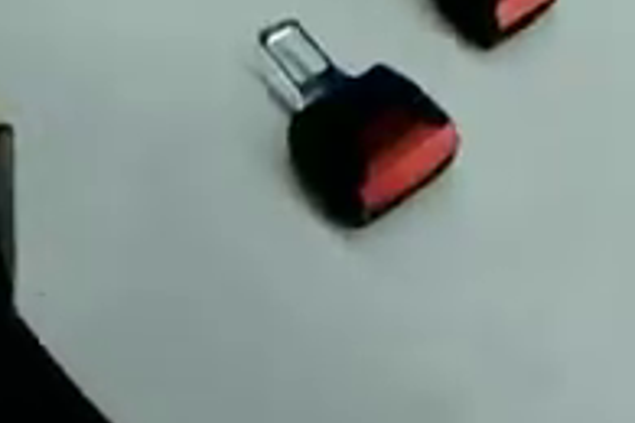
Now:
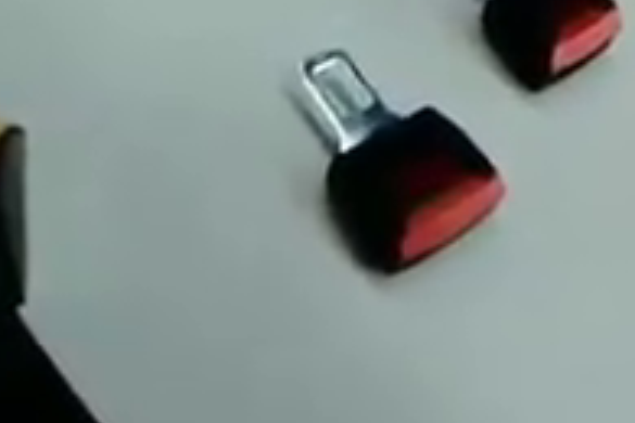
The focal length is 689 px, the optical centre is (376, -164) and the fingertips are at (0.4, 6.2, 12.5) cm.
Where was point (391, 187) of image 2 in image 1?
[349, 142]
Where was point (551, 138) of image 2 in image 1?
[504, 90]
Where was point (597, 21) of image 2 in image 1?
out of view
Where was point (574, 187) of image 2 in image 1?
[531, 134]
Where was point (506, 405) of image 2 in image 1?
[489, 353]
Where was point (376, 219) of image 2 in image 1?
[337, 174]
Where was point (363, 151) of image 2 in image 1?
[319, 110]
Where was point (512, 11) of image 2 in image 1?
out of view
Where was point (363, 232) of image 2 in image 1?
[325, 188]
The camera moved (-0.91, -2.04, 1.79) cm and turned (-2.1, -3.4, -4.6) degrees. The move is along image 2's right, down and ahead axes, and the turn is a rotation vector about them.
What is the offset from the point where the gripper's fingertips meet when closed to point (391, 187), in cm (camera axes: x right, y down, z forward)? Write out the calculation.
Match in image 1: (349, 142)
Lens distortion: too large to triangulate
Estimated depth: about 20.5 cm
Right of the camera: about 0.5 cm
Down from the camera: about 11.5 cm
Offset = (right, down, depth) - fingertips = (0.5, 11.5, 20.5) - (0.4, 6.2, 12.5) = (0.1, 5.3, 8.0) cm
Between the fingers? no
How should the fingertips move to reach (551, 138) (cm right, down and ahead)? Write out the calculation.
Match in image 1: (504, 90)
Lens distortion: too large to triangulate
Estimated depth: about 25.6 cm
Right of the camera: about 7.2 cm
Down from the camera: about 12.4 cm
Offset = (right, down, depth) - fingertips = (7.2, 12.4, 25.6) - (0.4, 6.2, 12.5) = (6.8, 6.2, 13.1) cm
Between the fingers? no
